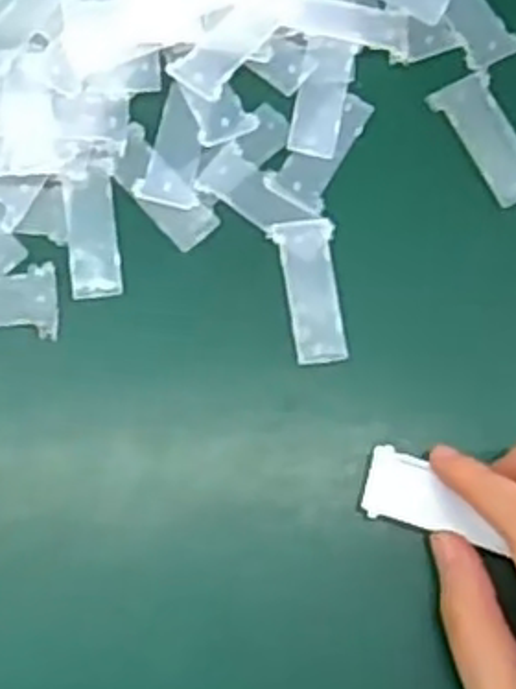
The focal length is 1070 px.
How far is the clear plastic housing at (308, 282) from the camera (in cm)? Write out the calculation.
Edges: (299, 219), (323, 364)
True size ≈ 4.9 cm
Size in pixels = √((323 - 299)² + (364 - 219)²) = 147 px
Depth = focal length · true size / size in pixels = 1070 · 4.9 / 147 = 35.7 cm
